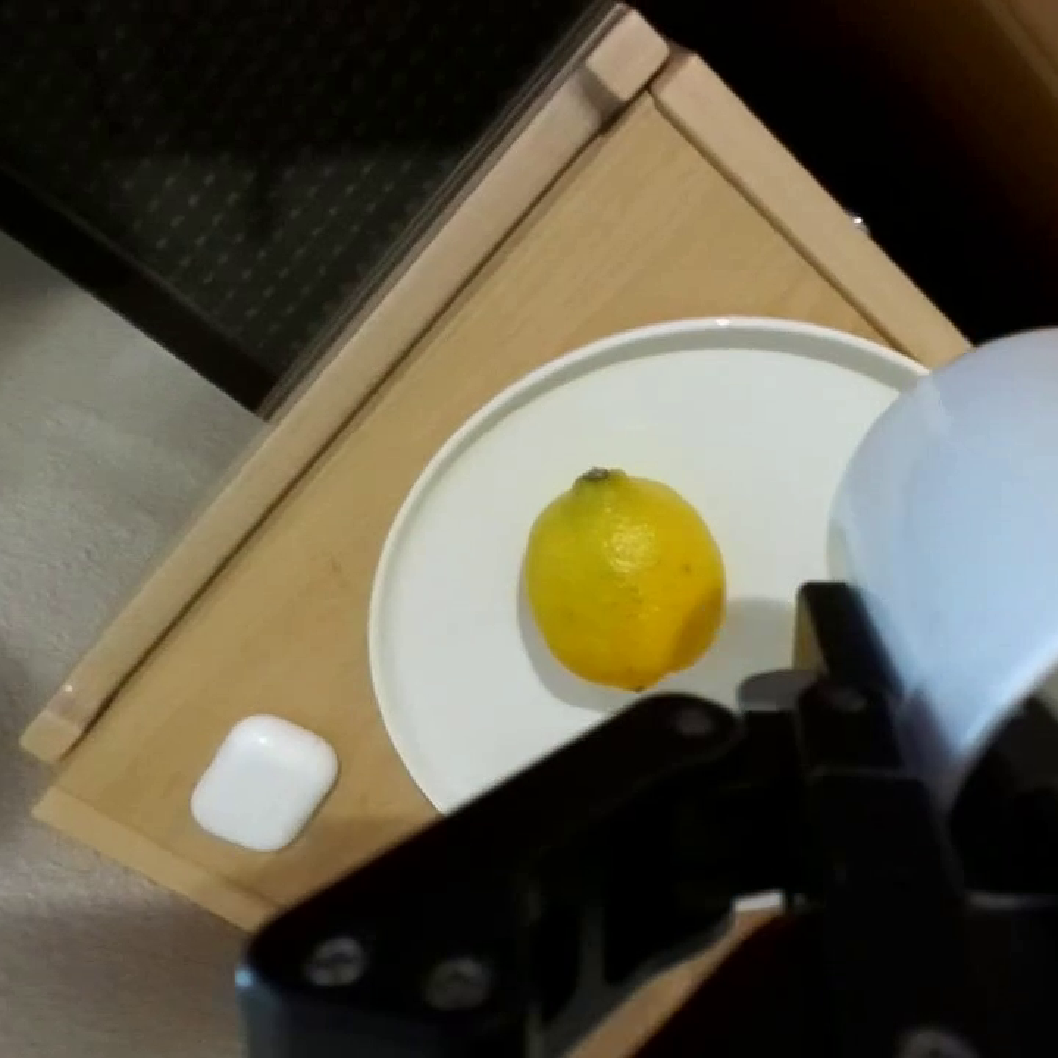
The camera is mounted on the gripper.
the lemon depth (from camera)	34.0 centimeters
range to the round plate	37.4 centimeters
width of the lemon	6.5 centimeters
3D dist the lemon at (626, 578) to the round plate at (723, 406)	7.5 centimeters
